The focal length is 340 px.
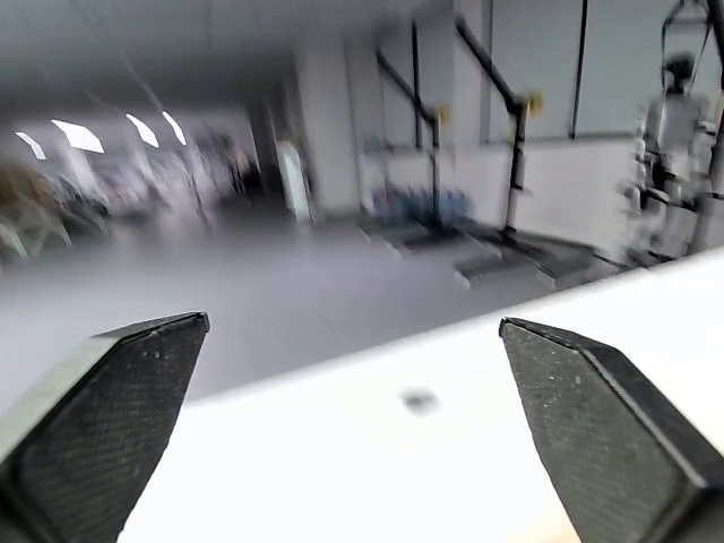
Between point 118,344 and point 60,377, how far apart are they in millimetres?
10

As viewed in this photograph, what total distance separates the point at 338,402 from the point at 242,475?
15.5 cm

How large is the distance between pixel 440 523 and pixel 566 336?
0.340 m

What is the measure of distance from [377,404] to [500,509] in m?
0.199

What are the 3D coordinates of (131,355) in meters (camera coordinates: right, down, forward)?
(-0.045, 0.012, 0.068)

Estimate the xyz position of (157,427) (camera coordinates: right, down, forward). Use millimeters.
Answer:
(-45, 29, 76)

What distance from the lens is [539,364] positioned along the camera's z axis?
0.079 meters

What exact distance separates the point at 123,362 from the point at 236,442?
44.6cm

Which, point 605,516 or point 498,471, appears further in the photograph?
point 498,471

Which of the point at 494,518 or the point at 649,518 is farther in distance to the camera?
the point at 494,518

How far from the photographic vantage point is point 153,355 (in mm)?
74

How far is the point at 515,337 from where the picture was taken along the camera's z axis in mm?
89

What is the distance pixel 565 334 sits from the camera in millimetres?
76

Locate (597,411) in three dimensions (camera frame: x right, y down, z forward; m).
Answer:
(0.042, 0.020, 0.061)

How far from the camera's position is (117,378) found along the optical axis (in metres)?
0.064

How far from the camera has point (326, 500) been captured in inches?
14.58

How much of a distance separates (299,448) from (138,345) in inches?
16.28

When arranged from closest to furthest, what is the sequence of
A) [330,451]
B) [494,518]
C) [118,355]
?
[118,355] → [494,518] → [330,451]

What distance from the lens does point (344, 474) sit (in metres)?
0.397

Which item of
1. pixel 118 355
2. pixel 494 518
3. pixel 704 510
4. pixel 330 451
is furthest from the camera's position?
pixel 330 451

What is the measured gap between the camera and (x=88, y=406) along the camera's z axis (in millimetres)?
57

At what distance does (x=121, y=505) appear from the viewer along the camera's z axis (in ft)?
0.209

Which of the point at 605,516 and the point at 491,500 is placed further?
the point at 491,500
